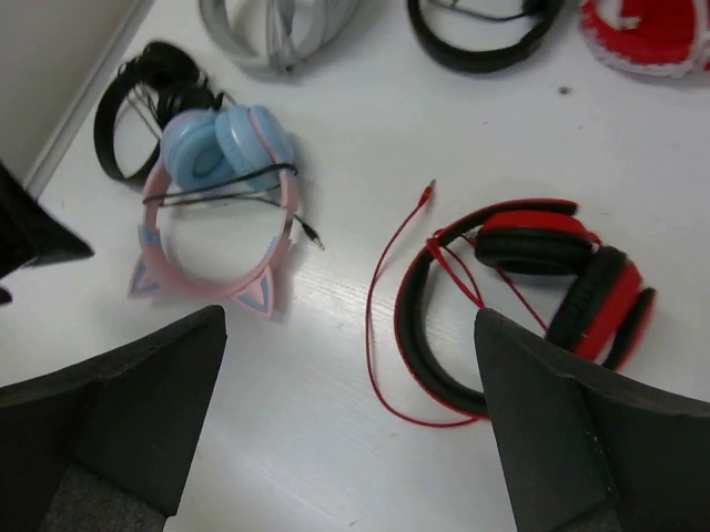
the pink headband at 156,277 fingertip range = 37.4 cm
